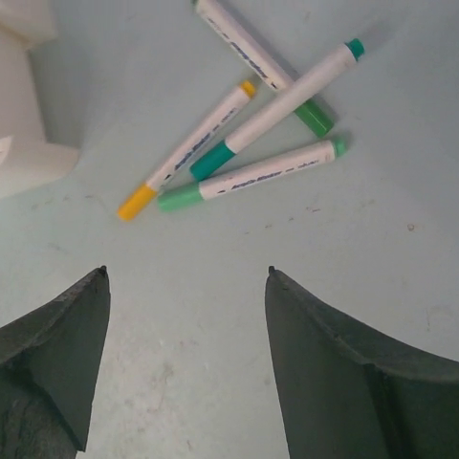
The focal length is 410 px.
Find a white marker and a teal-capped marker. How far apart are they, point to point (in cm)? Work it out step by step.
White marker: pixel (323, 152), depth ≈ 24.8 cm
Teal-capped marker: pixel (346, 54), depth ≈ 22.5 cm
Gap in the image plane ≈ 5.0 cm
Depth gap = 24.8 - 22.5 = 2.3 cm
Total distance = sqrt(gap in the image plane^2 + depth gap^2) = sqrt(5.0^2 + 2.3^2) = 5.5 cm
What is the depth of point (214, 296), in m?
0.283
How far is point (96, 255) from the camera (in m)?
0.302
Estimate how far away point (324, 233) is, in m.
0.262
